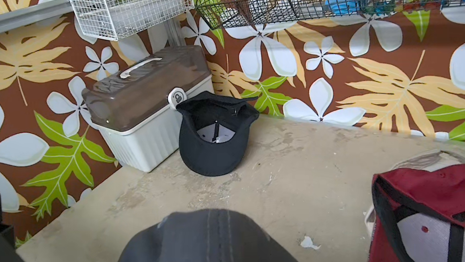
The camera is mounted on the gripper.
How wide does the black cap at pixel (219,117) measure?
Roughly 168mm.
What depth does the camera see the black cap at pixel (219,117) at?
Roughly 777mm from the viewpoint.
